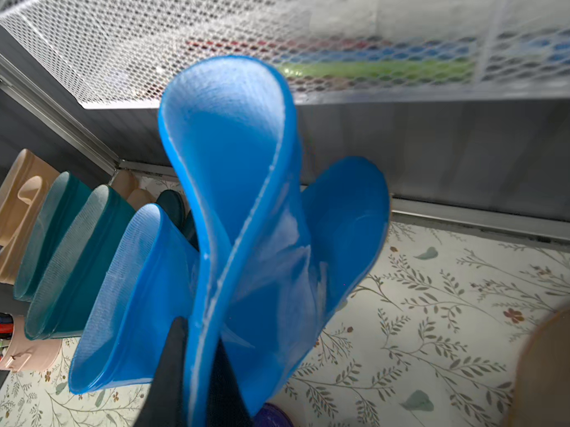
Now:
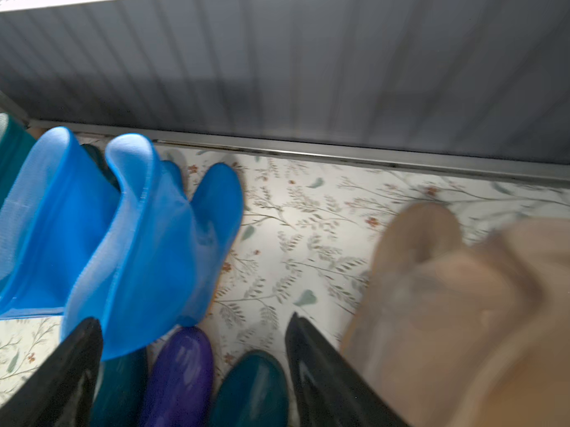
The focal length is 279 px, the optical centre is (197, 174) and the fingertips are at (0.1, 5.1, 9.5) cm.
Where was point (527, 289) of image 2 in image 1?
out of view
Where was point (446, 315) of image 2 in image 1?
out of view
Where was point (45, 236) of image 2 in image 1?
[140, 309]
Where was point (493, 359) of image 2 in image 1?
out of view
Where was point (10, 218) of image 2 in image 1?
[109, 291]
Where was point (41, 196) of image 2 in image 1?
[135, 269]
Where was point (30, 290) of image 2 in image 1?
[126, 363]
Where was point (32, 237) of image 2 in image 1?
[129, 312]
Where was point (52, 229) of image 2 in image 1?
[146, 302]
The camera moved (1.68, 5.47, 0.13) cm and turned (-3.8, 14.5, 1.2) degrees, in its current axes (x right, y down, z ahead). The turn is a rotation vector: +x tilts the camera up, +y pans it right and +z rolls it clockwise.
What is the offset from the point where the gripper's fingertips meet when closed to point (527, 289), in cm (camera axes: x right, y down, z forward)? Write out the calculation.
Match in image 1: out of view, so can't triangulate
Depth ≈ 13.6 cm
Right of the camera ≈ 16.1 cm
Down from the camera ≈ 5.2 cm
Offset = (right, down, depth) - fingertips = (16.1, 5.2, 13.6) - (0.1, 5.1, 9.5) = (16.0, 0.1, 4.1) cm
Between the fingers? no
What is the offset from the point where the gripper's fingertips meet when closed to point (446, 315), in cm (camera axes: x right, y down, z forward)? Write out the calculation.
Match in image 1: out of view, so can't triangulate
Depth ≈ 17.7 cm
Right of the camera ≈ 15.9 cm
Down from the camera ≈ 8.4 cm
Offset = (right, down, depth) - fingertips = (15.9, 8.4, 17.7) - (0.1, 5.1, 9.5) = (15.8, 3.3, 8.2) cm
Between the fingers? no
